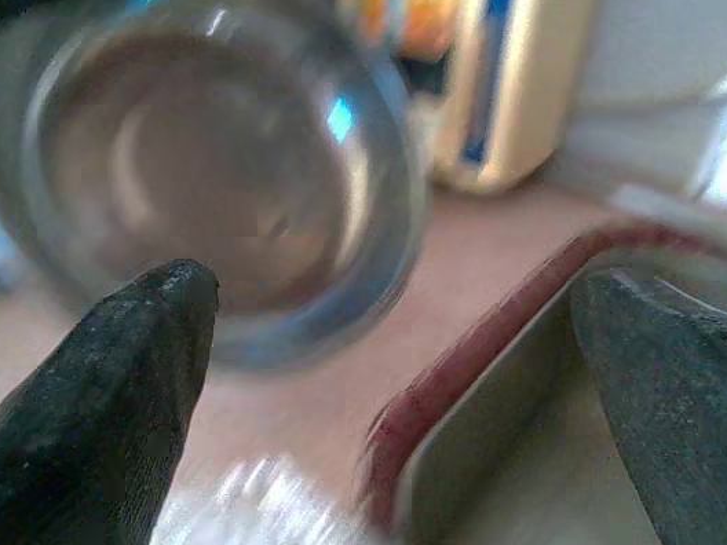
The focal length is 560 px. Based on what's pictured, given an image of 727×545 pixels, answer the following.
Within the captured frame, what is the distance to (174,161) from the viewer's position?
180 mm

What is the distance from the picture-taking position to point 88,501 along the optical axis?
0.057 m

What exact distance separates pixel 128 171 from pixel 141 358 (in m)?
0.122

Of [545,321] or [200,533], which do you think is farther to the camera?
[545,321]

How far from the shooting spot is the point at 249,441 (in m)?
0.204

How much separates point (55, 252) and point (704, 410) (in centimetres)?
15.4

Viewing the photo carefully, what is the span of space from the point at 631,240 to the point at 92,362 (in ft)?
1.218

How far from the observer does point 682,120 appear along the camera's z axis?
16.00 inches

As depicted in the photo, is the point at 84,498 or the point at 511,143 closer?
the point at 84,498

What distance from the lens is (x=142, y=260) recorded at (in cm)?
16.8

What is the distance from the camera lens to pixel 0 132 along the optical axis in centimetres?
14.0

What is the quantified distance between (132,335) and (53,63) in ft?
0.403

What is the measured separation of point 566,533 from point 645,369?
12.37 inches

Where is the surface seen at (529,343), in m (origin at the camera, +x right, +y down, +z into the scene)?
(0.089, 0.038, 0.300)

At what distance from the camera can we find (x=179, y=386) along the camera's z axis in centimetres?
7.9

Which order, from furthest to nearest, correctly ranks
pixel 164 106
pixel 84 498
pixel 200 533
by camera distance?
pixel 164 106, pixel 200 533, pixel 84 498

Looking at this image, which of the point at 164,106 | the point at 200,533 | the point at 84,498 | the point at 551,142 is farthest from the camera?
the point at 551,142

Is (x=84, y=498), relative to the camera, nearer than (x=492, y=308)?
Yes

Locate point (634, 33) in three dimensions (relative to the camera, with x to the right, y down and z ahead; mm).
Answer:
(200, -176, 402)

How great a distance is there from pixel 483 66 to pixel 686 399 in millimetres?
279

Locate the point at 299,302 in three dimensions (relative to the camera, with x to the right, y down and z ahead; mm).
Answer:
(-22, 10, 190)

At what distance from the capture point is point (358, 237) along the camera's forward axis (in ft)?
0.670

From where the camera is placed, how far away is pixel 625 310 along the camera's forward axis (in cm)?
8.6
